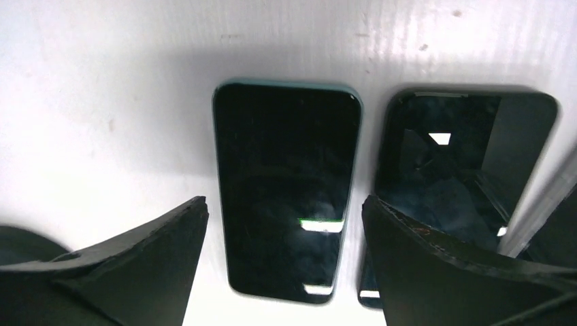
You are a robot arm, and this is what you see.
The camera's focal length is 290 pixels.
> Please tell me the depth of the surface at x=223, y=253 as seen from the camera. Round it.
Relative to the camera, the surface at x=223, y=253 sits at a depth of 20 centimeters.
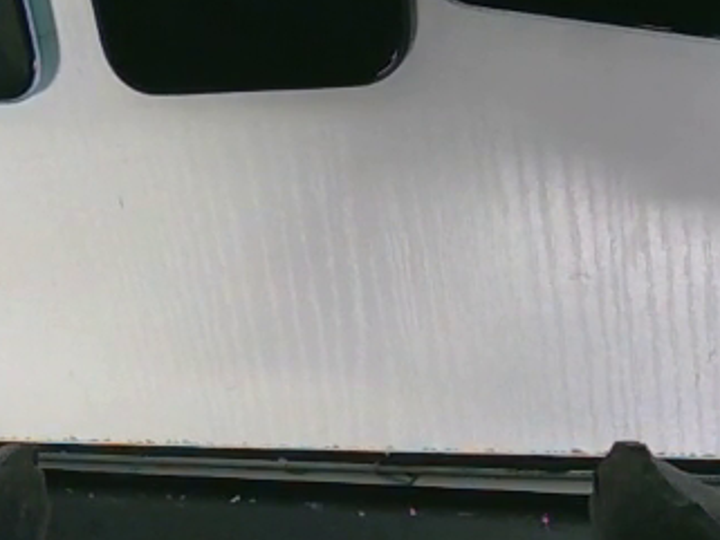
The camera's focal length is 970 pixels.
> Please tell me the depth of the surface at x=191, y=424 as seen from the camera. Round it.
Relative to the camera, the surface at x=191, y=424 sits at a depth of 27 centimeters.
